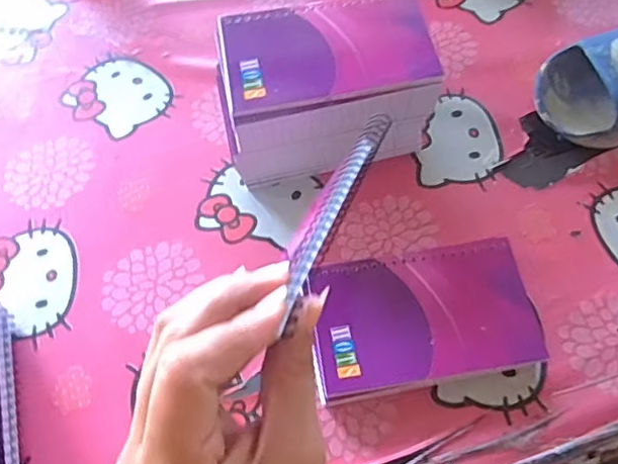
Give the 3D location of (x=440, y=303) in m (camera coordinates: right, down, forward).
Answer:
(0.080, 0.043, 0.369)

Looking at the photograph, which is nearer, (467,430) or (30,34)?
(467,430)

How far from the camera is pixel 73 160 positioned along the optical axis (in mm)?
449

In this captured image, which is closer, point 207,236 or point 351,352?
point 351,352

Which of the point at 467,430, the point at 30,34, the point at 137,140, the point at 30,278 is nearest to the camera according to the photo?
the point at 467,430

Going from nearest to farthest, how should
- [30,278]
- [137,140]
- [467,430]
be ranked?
1. [467,430]
2. [30,278]
3. [137,140]

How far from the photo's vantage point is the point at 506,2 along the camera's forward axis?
501 millimetres

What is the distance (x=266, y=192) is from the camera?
1.412ft

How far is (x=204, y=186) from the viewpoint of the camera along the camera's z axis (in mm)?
433

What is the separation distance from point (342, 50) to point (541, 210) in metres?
0.176

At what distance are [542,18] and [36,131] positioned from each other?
0.425m

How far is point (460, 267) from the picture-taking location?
0.379 metres

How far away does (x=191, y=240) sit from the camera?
0.416m

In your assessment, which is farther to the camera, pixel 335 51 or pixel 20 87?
pixel 20 87

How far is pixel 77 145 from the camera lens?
17.95 inches

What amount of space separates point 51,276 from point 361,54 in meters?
0.257

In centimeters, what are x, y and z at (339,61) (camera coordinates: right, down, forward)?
(1.9, -10.7, 36.4)

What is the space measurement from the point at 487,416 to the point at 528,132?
20.8 cm

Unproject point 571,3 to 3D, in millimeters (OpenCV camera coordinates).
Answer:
(223, -195, 496)

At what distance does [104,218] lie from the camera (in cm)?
42.5

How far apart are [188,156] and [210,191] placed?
38 millimetres

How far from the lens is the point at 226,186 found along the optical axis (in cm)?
43.2

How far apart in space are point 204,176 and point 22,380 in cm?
17.9
